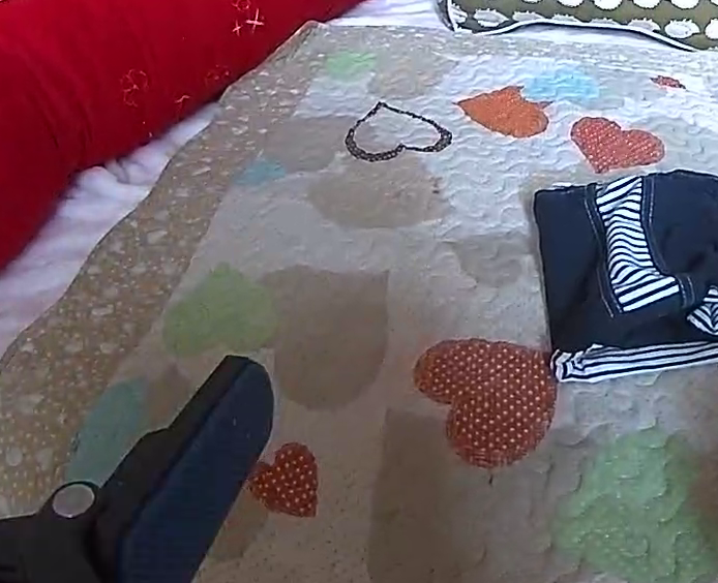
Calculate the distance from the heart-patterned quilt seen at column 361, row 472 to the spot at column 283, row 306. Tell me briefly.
Around 5.7 inches.

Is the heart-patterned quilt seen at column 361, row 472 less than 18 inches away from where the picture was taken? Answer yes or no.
yes

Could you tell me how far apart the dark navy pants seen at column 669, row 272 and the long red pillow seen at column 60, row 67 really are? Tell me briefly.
Just about 20.4 inches.

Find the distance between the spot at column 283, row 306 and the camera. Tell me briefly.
The spot at column 283, row 306 sits about 17.4 inches away.

